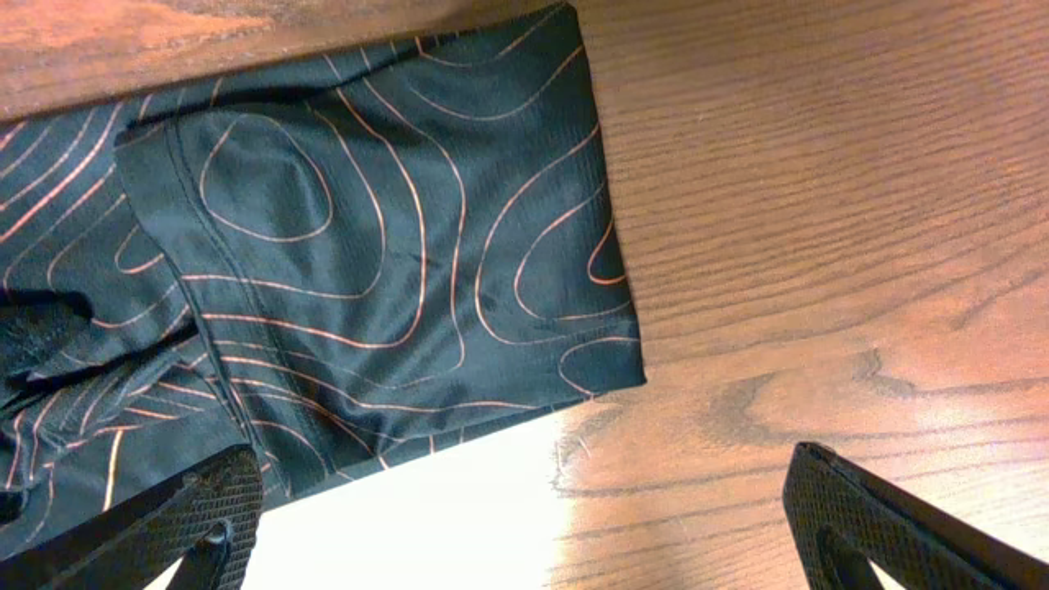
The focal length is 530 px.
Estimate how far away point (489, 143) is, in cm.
18.1
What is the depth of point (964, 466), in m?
0.30
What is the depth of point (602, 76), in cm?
20.5
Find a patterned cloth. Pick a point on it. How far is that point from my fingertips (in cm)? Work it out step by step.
Where the fingertips would meet: pixel (518, 488), depth ≈ 9.5 cm
Patterned cloth: pixel (307, 236), depth ≈ 18.7 cm
Forward = object depth − fingertip depth = 18.7 − 9.5 = 9.2 cm
Right of the fingertips ≈ -7.5 cm
Down from the fingertips ≈ -5.5 cm
Distance = √(forward² + right² + down²) = √(9.2² + (-7.5)² + (-5.5)²) = 13.1 cm
